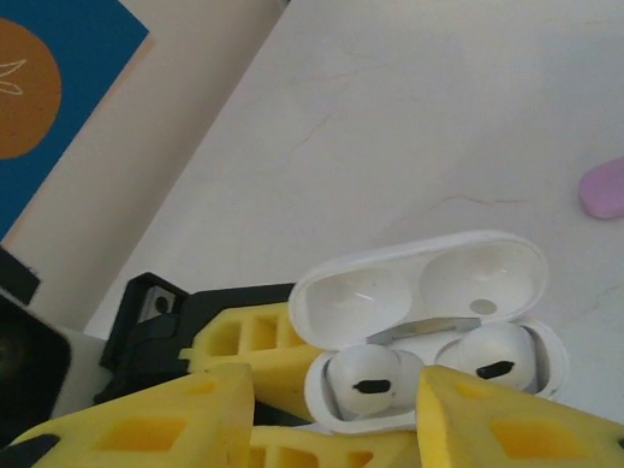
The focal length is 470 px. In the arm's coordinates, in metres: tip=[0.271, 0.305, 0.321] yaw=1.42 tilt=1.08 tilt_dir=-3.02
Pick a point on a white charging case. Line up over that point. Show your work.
White charging case: pixel (427, 278)
Where the gripper would land: (352, 394)
Offset right in the image ≈ 0.020 m
Offset up in the image ≈ 0.022 m
Image right, in the arm's axes = (cos(yaw), sin(yaw)) = (cos(1.42), sin(1.42)) = (0.150, 0.989)
Image up, in the arm's axes = (-sin(yaw), cos(yaw)) = (-0.989, 0.150)
Move = offset right × image right + offset up × image up = 0.020 × (0.150, 0.989) + 0.022 × (-0.989, 0.150) = (-0.019, 0.023) m
New position = tip + move = (0.271, 0.305) + (-0.019, 0.023) = (0.252, 0.328) m
Length of the move = √((-0.019)² + 0.023²) = 0.030 m
Already lined up (within 0.02 m)? 0.030 ≥ 0.02, so no
